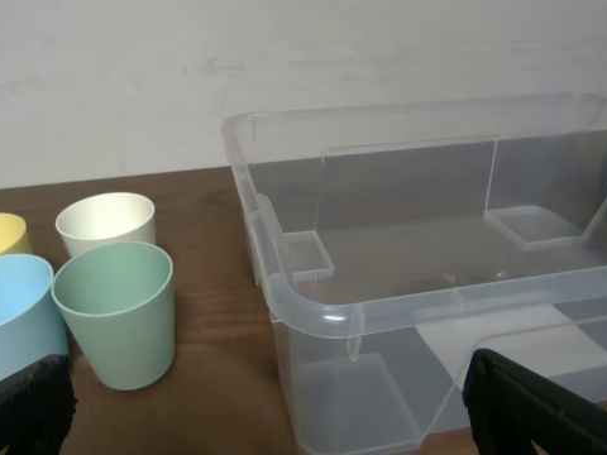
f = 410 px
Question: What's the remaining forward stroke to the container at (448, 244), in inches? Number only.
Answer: 12.0

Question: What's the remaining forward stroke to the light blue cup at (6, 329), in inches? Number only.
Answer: 4.5

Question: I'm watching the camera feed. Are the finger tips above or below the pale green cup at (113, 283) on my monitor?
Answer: below

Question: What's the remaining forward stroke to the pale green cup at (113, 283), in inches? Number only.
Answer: 7.4

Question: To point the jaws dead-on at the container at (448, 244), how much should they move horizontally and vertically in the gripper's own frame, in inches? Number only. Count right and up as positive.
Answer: [7.7, -5.1]

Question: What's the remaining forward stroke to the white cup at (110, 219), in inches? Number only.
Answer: 10.2

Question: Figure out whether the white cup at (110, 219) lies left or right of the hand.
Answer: left

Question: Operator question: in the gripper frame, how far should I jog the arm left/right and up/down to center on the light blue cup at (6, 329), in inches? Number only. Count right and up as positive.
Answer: [-5.8, -3.3]

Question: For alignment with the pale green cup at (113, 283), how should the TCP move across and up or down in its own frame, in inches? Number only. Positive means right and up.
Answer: [-4.3, -4.0]

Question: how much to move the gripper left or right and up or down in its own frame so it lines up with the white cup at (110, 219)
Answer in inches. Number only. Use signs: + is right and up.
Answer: [-5.2, -3.2]

